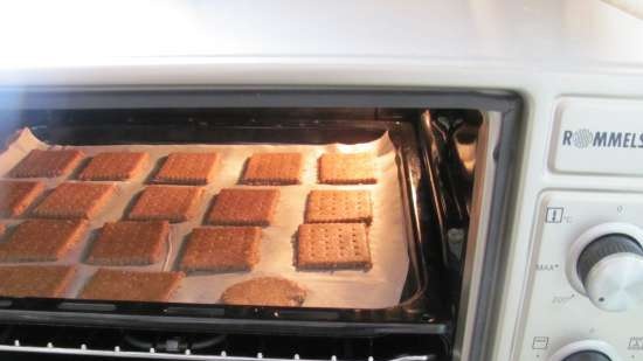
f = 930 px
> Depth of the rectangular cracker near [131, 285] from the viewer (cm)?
Around 61.5 cm.
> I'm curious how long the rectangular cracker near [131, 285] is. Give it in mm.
Around 63 mm.
